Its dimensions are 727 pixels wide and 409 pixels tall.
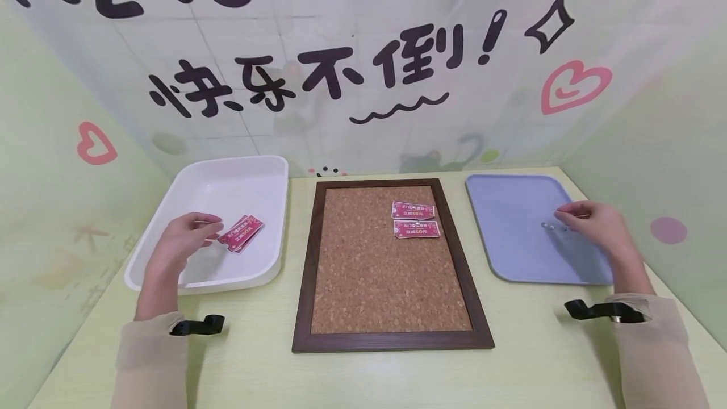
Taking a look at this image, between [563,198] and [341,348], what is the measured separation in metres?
0.57

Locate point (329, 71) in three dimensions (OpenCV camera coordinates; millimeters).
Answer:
(-60, -252, 454)

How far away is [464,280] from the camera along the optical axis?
456 mm

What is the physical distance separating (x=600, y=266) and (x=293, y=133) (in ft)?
2.13

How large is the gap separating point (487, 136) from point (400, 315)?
0.45m

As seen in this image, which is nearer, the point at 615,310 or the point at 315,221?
the point at 615,310

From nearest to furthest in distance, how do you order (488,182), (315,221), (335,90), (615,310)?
(615,310) < (335,90) < (315,221) < (488,182)

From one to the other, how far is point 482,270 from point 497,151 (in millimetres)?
321

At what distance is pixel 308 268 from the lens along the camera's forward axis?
0.48 meters

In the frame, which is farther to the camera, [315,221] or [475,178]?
[475,178]

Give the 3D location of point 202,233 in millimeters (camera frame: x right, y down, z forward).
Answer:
(-253, 53, 411)

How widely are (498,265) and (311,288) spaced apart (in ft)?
1.11

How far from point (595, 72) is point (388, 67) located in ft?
1.25

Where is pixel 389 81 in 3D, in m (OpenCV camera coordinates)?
(0.045, -0.246, 0.479)

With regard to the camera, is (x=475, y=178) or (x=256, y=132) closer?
(x=256, y=132)

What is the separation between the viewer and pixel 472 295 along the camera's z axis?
0.44 metres

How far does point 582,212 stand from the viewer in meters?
0.47

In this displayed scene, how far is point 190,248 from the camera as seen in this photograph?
1.268 ft

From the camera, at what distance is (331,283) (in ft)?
1.51

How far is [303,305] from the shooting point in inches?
17.02

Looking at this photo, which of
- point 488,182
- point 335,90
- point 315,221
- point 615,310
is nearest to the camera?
point 615,310

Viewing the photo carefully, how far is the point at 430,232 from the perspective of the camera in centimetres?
52.7

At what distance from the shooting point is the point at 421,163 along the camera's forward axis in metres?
0.66
